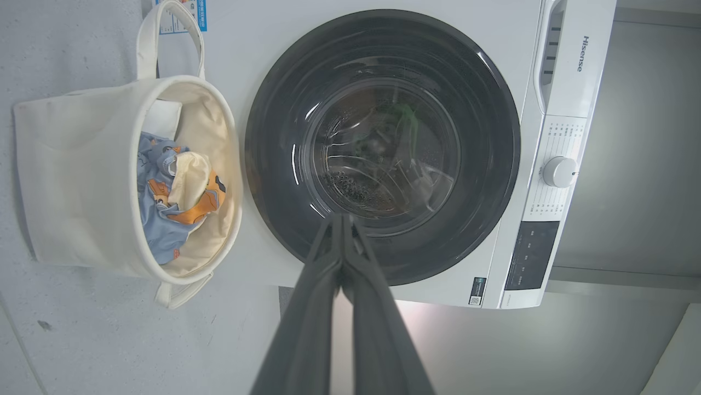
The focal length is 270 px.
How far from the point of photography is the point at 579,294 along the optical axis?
1.11m

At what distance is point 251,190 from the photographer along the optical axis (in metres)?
0.57

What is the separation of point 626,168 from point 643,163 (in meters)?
0.06

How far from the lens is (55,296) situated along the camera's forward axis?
1.434 feet

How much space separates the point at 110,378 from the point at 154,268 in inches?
17.57

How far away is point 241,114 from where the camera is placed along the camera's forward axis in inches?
22.91

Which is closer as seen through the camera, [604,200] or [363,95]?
[363,95]

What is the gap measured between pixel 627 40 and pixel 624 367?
138.5 centimetres

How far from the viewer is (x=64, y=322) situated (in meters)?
0.45

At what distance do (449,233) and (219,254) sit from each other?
0.44 meters

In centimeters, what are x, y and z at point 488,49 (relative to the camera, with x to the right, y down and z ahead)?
(24.2, -24.6, 47.5)

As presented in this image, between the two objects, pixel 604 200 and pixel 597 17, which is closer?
pixel 597 17

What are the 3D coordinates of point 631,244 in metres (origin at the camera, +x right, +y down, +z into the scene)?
(1.136, 0.227, 1.059)

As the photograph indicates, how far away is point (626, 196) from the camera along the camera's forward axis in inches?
40.08

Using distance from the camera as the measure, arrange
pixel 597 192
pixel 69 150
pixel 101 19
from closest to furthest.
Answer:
pixel 69 150, pixel 101 19, pixel 597 192

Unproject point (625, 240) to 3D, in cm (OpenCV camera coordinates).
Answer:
(110.6, 20.9, 106.0)

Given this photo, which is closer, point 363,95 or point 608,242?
point 363,95

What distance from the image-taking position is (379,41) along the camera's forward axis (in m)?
0.47

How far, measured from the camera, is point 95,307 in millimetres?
511

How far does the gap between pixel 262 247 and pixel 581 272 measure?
1268mm

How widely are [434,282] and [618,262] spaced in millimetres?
1049

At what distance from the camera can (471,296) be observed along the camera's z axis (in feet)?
1.88

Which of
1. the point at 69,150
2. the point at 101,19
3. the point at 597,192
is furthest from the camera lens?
the point at 597,192
